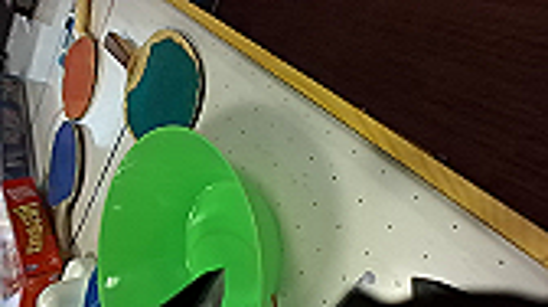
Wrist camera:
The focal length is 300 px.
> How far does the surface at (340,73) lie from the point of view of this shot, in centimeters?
Around 104.1cm.
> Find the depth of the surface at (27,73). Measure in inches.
Around 33.3in.
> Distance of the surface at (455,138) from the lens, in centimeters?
Around 81.7cm.
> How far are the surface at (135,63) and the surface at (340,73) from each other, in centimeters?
Around 77.9cm.
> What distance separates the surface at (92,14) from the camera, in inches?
Around 22.0in.
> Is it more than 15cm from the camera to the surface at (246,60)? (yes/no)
Yes.
